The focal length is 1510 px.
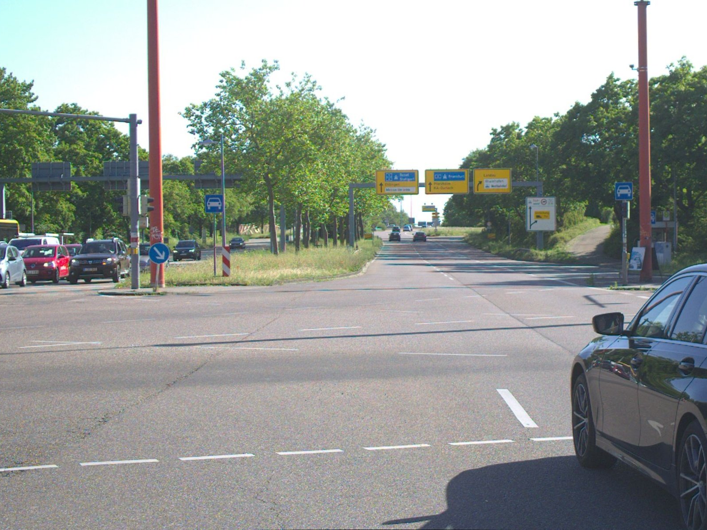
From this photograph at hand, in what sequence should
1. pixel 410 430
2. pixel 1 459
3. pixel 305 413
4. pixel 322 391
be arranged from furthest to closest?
1. pixel 322 391
2. pixel 305 413
3. pixel 410 430
4. pixel 1 459

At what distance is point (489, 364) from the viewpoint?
18384mm

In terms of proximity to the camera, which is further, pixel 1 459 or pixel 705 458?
pixel 1 459

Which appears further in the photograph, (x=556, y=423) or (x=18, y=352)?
(x=18, y=352)

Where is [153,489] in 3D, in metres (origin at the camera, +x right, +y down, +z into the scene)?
(-1.26, 1.41, 9.59)

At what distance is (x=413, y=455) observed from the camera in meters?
11.1

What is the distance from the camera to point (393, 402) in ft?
47.1

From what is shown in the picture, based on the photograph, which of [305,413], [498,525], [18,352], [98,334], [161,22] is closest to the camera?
[498,525]

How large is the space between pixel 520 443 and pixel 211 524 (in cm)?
393

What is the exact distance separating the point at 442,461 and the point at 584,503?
183cm

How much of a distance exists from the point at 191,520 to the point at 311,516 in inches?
27.2

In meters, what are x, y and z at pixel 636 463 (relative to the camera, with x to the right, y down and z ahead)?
(1.71, 1.19, 9.14)

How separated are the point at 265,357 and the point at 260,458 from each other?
8.65 meters

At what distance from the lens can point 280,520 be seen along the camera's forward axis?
339 inches

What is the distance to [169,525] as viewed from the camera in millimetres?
8349

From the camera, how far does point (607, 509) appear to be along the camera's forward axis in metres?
8.82

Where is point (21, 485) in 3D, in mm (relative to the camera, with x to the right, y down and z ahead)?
(-2118, 1398, 9693)

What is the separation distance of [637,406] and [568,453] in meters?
2.19

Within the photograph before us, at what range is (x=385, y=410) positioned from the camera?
1385cm

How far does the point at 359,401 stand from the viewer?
14581 millimetres

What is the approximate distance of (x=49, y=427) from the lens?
1258 cm

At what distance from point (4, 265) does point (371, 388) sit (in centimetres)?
3727

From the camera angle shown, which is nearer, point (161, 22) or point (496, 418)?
point (496, 418)
